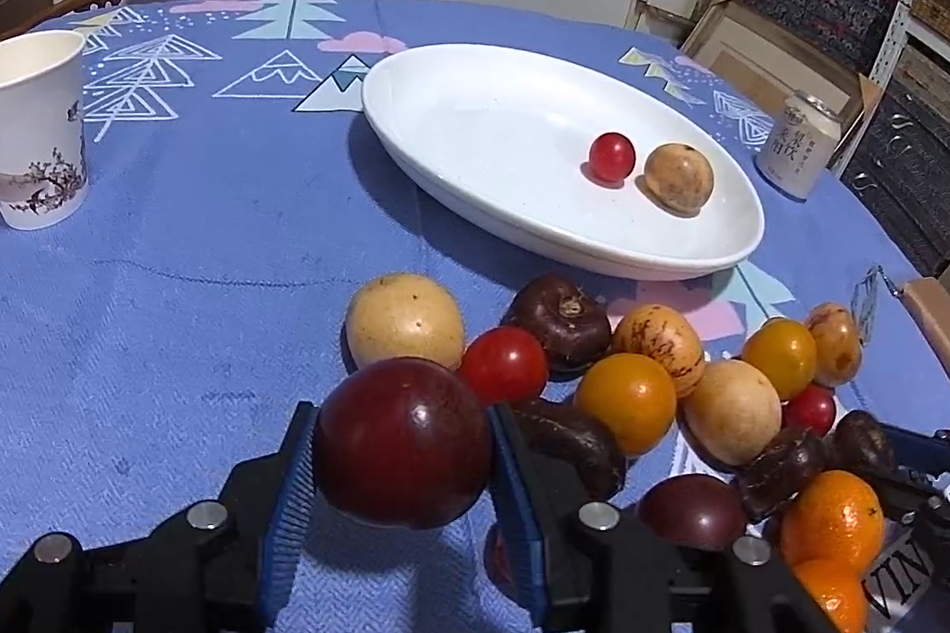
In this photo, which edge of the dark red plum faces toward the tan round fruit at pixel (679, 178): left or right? right
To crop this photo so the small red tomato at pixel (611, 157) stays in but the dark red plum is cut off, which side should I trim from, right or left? left
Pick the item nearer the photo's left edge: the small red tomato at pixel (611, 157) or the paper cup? the paper cup
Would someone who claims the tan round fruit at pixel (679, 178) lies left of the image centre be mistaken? yes
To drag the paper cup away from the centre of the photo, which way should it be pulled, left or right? left
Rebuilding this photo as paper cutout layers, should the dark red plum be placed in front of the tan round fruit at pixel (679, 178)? yes
